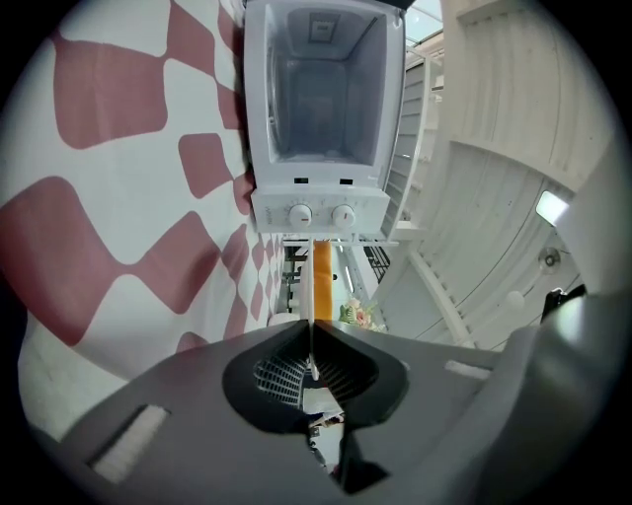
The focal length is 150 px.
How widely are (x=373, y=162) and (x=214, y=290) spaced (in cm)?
30.4

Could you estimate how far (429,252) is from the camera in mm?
2129

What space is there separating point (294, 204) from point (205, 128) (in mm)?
164

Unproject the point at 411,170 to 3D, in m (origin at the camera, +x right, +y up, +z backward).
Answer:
(0.913, 0.736, -1.165)

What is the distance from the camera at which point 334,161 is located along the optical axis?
24.4 centimetres

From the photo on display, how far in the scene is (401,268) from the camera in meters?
2.694

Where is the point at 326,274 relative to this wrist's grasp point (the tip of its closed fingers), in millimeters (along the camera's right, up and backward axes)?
(3, 29, -25)

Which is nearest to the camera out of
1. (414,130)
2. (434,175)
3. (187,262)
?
(187,262)

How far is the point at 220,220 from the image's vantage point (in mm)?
165

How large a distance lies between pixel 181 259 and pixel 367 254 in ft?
18.952

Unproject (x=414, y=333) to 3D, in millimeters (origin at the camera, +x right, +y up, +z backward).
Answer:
(1873, -1614, -2261)

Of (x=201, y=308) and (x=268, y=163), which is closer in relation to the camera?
(x=201, y=308)

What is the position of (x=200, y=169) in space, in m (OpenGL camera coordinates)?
(-0.113, 0.079, -0.117)

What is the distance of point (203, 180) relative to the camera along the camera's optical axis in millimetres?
125

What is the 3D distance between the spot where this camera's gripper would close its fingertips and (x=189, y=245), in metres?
0.133

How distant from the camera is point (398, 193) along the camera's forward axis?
1.415 meters

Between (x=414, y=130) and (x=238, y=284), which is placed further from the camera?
(x=414, y=130)

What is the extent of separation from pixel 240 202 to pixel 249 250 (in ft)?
0.297

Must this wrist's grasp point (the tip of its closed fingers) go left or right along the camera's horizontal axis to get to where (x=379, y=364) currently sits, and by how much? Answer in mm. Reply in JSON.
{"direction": "right", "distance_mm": 21}

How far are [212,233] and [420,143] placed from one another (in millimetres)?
1646

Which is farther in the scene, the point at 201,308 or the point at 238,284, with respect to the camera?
the point at 238,284

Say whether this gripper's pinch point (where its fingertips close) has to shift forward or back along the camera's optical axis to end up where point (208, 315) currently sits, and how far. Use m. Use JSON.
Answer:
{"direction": "forward", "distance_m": 0.025}

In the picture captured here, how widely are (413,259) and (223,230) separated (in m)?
2.813

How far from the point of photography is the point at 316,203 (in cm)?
24.5

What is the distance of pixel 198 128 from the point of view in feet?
0.323

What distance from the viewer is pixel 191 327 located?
4.07 inches

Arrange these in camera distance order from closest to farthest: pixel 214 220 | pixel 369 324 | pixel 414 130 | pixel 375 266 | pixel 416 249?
pixel 214 220 < pixel 369 324 < pixel 414 130 < pixel 416 249 < pixel 375 266
